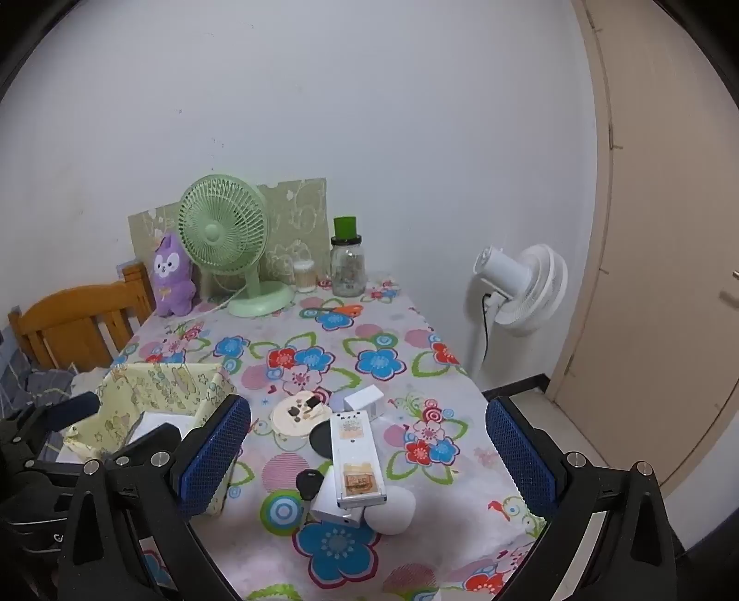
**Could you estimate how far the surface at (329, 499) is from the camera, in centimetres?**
22.9 centimetres

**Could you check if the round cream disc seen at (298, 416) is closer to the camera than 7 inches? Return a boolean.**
false

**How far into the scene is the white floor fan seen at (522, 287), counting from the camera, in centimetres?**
71.2 centimetres

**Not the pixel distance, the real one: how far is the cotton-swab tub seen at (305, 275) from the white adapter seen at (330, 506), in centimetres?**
57.3 centimetres

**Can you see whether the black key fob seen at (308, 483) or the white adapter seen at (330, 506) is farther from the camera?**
the black key fob

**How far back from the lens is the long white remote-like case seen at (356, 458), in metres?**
0.250 metres

